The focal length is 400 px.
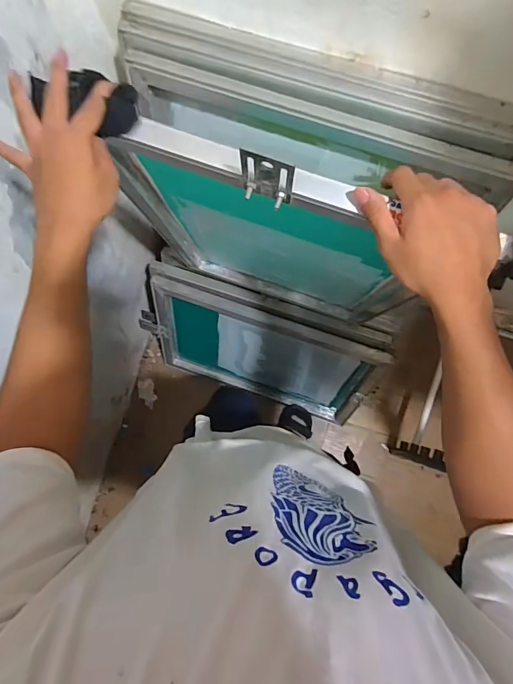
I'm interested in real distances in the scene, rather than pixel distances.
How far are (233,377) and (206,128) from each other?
0.831 m

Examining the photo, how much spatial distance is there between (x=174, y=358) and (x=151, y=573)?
1.186 m

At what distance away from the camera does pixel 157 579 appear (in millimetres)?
244

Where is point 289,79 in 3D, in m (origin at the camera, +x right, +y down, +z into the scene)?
(0.054, -0.437, 0.671)

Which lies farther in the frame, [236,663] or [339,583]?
[339,583]

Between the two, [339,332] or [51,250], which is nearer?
[51,250]

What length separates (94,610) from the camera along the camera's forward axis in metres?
0.221

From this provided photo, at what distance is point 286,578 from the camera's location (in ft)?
0.867

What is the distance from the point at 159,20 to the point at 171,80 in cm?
9.1

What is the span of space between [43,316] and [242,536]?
26.4 cm

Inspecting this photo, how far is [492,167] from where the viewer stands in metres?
0.622

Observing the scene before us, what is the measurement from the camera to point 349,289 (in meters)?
0.960

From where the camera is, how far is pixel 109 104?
39.4 centimetres

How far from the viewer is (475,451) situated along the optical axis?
0.370 m

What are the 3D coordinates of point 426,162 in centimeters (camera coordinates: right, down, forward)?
(27.7, -29.3, 65.7)

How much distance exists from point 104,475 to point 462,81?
1.470 metres

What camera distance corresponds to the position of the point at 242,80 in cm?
69.5

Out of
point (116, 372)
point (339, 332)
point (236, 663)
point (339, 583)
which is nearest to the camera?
point (236, 663)

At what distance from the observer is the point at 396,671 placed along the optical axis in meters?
0.217

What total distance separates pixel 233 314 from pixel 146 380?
0.520 m

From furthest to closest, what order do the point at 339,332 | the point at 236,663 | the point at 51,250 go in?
1. the point at 339,332
2. the point at 51,250
3. the point at 236,663

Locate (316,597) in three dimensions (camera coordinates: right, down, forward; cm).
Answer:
(3.8, 16.3, 25.8)

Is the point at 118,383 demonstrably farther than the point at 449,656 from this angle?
Yes
